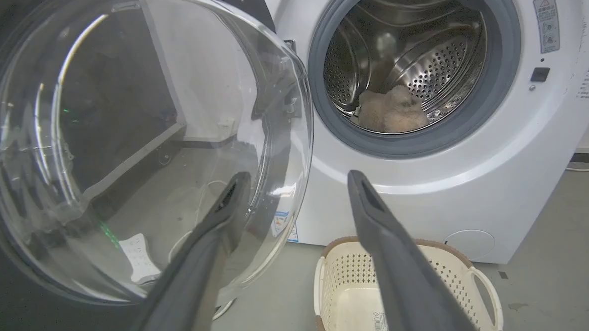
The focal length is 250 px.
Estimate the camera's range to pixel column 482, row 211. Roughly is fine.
20 in
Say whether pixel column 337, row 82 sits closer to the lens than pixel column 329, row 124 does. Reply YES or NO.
NO
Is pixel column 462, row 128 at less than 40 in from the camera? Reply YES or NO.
YES
